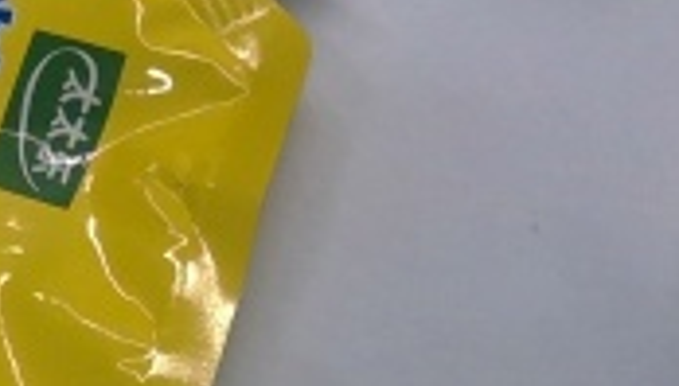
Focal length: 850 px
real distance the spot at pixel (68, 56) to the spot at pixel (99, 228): 3.5 centimetres.
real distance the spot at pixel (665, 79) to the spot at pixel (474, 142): 4.6 centimetres.
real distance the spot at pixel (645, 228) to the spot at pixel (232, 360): 8.5 centimetres.
